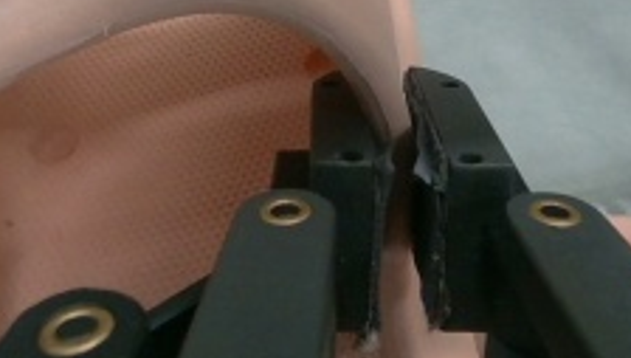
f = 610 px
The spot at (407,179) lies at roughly 9 centimetres from the camera.
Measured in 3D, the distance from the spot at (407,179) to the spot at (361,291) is 2 centimetres.
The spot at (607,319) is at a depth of 6 centimetres.
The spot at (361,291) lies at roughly 8 centimetres from the camera.
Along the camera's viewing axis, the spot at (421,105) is 10 centimetres out.
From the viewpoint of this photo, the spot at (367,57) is 9 centimetres away.
